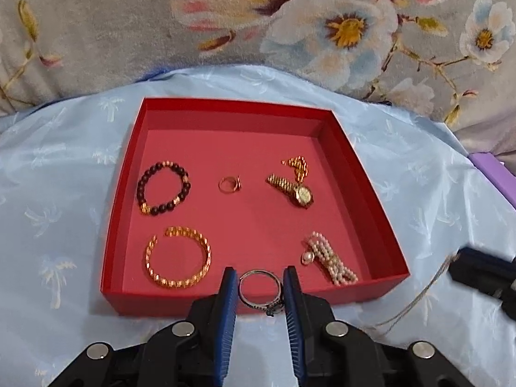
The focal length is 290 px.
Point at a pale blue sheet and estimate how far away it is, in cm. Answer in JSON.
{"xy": [20, 256], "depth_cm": 19.9}
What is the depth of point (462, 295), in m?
0.261
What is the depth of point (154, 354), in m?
0.061
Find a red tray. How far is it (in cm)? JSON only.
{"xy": [252, 228], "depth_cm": 27.6}
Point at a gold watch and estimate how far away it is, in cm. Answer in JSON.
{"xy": [301, 195], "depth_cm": 30.1}
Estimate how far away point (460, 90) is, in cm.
46.9
